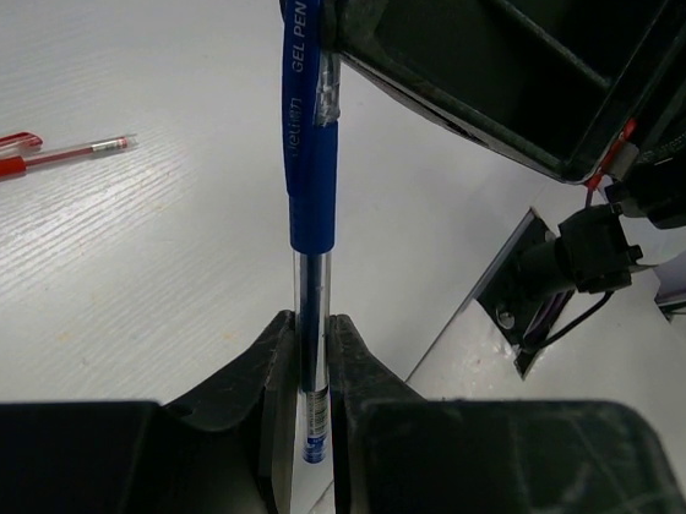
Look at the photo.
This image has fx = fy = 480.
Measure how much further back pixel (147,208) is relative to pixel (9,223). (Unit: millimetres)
56
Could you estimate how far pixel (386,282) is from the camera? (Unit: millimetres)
473
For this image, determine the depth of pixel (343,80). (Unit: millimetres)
531
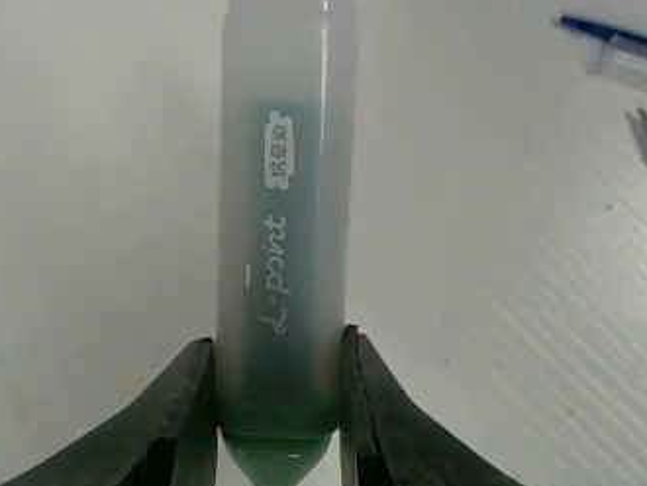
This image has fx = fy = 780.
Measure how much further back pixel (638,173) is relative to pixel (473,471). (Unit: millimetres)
134
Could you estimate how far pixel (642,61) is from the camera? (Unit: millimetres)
216
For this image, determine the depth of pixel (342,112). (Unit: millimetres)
121
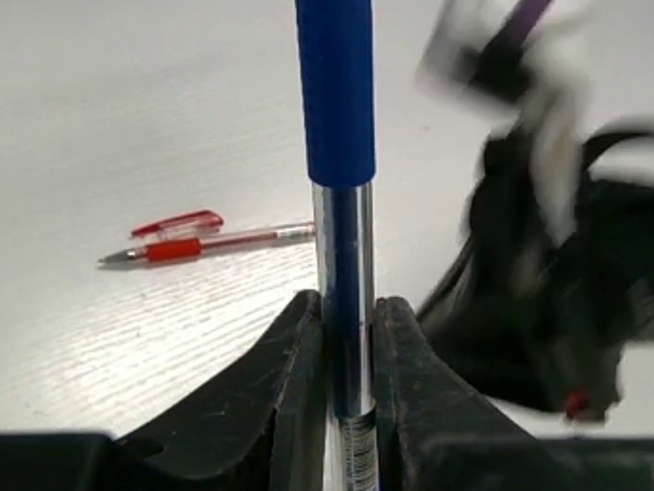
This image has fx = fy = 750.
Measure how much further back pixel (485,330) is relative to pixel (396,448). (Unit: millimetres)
199
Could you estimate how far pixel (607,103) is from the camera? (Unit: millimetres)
601
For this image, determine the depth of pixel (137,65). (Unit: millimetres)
471
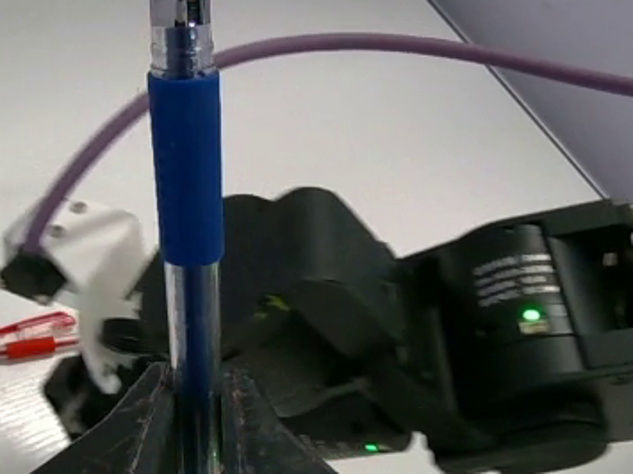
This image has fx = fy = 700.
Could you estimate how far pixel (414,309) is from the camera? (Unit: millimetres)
237
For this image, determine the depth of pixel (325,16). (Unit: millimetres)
774
